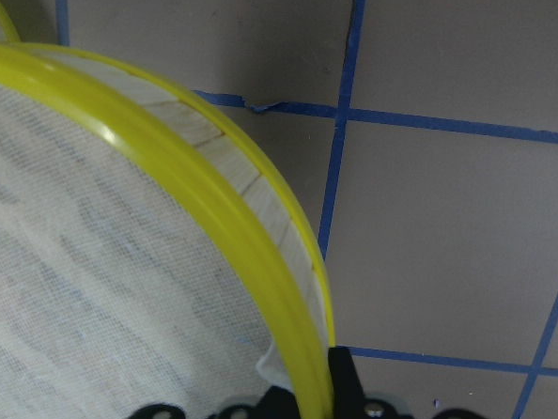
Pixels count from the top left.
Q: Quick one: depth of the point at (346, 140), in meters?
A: Its depth is about 0.380 m.
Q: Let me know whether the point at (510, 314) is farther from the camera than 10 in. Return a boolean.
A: True
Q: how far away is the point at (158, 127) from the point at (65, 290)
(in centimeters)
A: I get 8.7 cm.
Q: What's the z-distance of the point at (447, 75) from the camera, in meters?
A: It's about 0.359 m away.
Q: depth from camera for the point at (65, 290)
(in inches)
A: The camera is 6.3 in from the point at (65, 290).
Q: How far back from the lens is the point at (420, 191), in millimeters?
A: Close to 392 mm.
